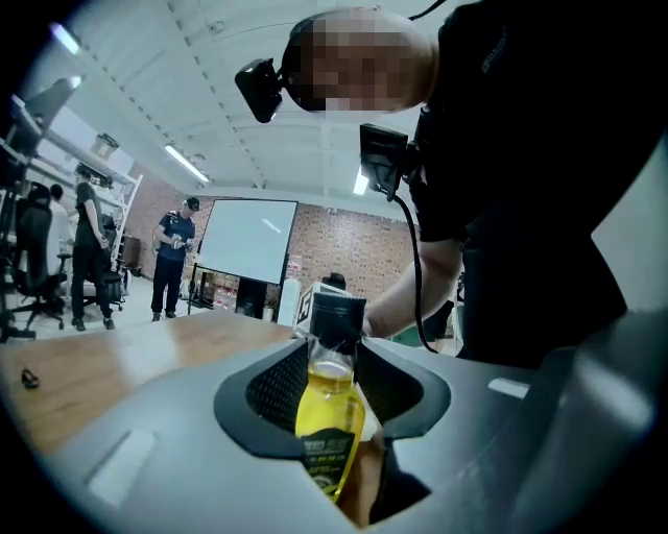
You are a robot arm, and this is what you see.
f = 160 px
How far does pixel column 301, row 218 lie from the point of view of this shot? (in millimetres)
approx. 3300mm

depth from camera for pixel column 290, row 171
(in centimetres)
approx. 288.5cm

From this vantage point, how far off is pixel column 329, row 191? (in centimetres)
approx. 337.8cm

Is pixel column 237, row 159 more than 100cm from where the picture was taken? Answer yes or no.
yes

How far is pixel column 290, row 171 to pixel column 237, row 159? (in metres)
approx. 1.124m

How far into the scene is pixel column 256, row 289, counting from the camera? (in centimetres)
approx. 266.3cm

